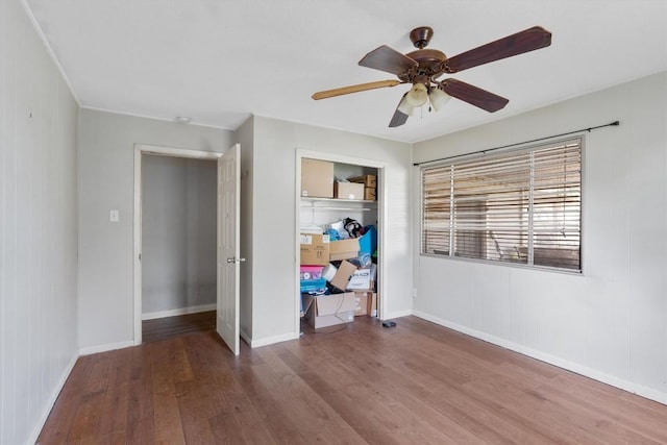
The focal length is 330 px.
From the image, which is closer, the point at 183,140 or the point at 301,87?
the point at 301,87

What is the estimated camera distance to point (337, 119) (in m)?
3.50

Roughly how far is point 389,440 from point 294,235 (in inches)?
84.0

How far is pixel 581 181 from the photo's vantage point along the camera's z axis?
2809 millimetres

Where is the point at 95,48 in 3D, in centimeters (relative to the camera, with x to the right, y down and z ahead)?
(-151, -111, 207)

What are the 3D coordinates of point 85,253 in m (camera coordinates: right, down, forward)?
(-2.36, 0.30, 3.12)

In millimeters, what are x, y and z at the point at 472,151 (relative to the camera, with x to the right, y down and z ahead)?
(1579, -804, 3701)

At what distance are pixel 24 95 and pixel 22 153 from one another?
313 millimetres

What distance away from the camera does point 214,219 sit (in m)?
4.80

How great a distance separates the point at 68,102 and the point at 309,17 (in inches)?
87.2

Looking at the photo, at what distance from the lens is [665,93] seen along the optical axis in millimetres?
2354

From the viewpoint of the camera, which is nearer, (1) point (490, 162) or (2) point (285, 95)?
(2) point (285, 95)

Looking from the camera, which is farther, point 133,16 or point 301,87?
point 301,87

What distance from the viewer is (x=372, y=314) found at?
4.41 meters

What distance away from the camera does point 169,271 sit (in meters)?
4.48

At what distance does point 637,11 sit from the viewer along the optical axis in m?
1.70

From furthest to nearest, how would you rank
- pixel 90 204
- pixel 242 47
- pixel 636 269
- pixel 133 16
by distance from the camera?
pixel 90 204
pixel 636 269
pixel 242 47
pixel 133 16

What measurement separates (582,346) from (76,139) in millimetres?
4866

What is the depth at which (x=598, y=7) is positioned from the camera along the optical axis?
1665 mm

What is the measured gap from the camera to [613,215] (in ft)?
8.54

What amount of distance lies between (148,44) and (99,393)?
8.19ft

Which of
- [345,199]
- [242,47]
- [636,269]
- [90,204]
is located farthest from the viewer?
[345,199]

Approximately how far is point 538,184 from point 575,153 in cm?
39
